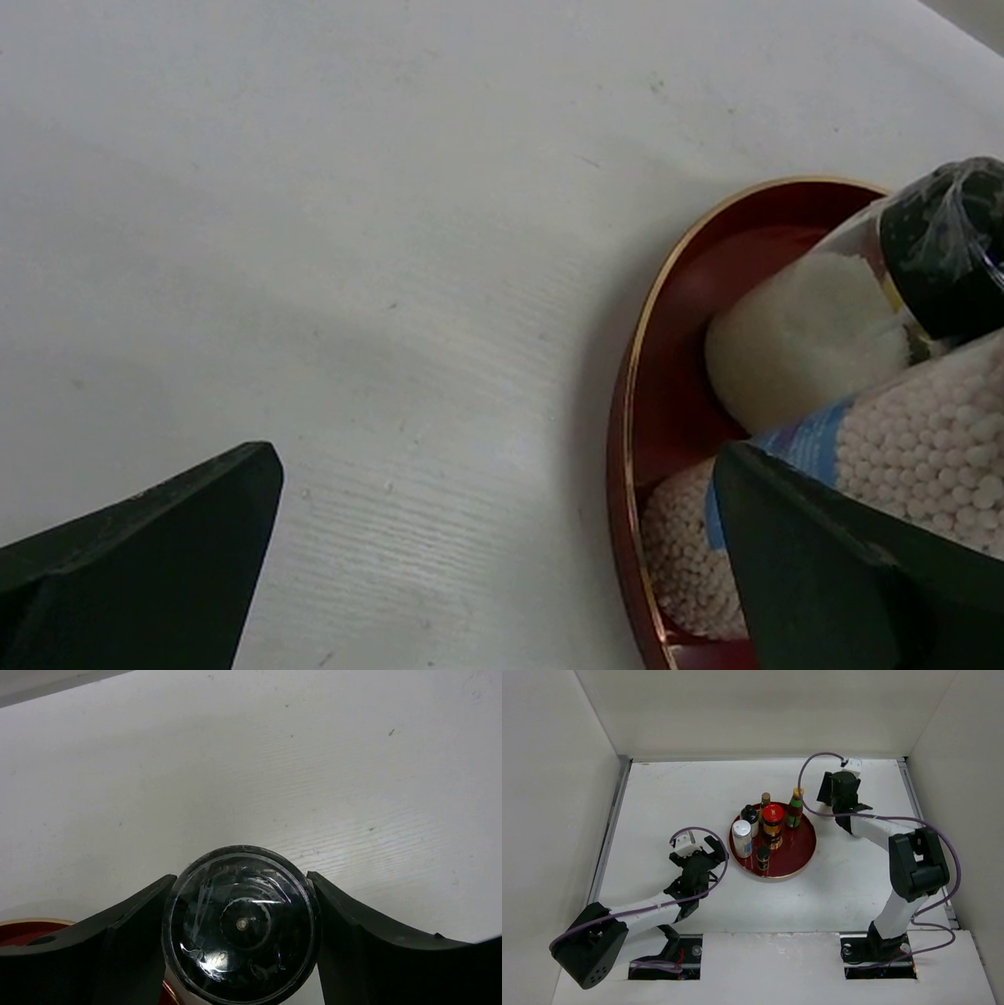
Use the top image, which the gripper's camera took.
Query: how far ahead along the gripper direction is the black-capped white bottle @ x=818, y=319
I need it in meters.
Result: approx. 0.086 m
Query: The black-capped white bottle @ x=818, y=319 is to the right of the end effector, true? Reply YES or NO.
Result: YES
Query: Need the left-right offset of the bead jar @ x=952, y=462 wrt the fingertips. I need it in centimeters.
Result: 9.2 cm right
